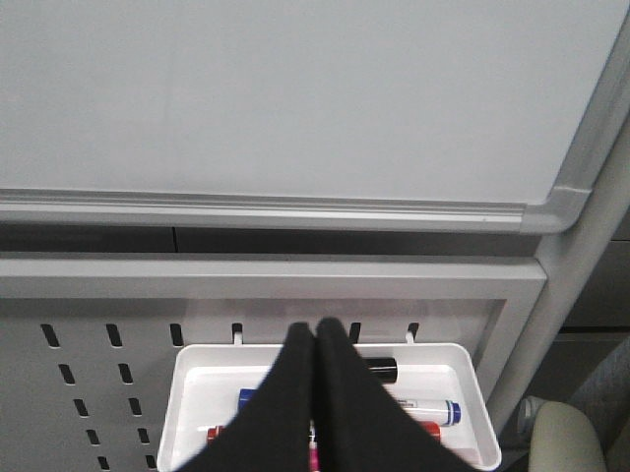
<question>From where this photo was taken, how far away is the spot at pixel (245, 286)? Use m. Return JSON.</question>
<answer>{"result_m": 0.336}</answer>
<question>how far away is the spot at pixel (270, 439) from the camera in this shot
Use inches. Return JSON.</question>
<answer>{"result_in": 2.7}</answer>
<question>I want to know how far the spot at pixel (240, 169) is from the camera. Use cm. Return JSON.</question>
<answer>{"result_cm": 30.6}</answer>
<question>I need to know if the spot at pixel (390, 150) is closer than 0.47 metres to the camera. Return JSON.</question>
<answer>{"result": true}</answer>
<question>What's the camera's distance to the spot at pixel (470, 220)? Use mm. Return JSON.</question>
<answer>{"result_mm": 322}</answer>
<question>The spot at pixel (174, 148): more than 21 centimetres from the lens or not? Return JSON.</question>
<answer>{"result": true}</answer>
